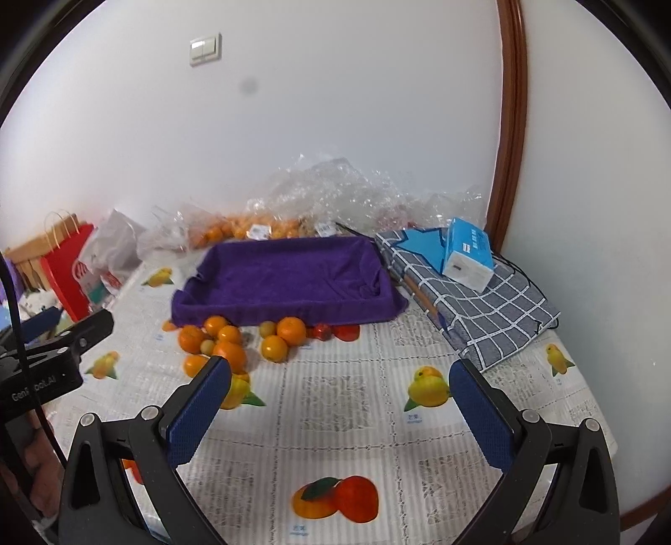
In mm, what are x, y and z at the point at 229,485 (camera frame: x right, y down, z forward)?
(-111, 201, 183)

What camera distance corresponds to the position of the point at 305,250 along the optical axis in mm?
527

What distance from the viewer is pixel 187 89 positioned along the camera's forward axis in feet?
1.42

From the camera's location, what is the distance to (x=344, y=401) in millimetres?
277

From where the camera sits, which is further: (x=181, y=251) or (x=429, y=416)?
(x=181, y=251)

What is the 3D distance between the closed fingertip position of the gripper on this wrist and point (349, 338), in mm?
234

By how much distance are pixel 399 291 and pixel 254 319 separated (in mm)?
245

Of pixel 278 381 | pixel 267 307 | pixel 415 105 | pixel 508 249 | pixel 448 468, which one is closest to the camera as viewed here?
pixel 448 468

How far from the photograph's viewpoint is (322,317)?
0.37m

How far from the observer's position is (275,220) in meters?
0.59

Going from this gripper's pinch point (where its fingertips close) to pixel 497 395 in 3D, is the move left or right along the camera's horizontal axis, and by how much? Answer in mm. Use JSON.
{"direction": "right", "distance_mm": 56}

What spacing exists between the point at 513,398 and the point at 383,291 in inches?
10.06

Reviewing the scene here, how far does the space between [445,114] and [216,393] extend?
0.72 m

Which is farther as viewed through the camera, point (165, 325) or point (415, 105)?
point (415, 105)

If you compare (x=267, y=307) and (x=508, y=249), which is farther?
(x=508, y=249)

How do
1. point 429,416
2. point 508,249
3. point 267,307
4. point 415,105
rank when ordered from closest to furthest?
point 429,416 < point 267,307 < point 415,105 < point 508,249

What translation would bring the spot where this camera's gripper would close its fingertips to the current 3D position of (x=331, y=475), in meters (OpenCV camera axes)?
(-0.010, 0.151, 0.075)

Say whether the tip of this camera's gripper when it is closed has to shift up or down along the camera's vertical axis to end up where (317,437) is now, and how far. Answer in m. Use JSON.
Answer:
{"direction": "down", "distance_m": 0.124}

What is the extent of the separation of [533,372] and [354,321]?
0.29 meters

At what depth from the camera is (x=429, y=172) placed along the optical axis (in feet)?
2.00

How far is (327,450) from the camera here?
227 millimetres

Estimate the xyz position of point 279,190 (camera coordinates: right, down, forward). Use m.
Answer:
(-0.153, -0.241, 0.611)

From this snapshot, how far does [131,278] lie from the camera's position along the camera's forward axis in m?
0.46

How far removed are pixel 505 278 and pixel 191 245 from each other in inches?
26.60

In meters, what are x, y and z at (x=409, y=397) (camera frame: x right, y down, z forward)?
(0.081, 0.133, 0.279)

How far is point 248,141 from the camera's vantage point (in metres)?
0.55

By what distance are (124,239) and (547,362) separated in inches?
39.08
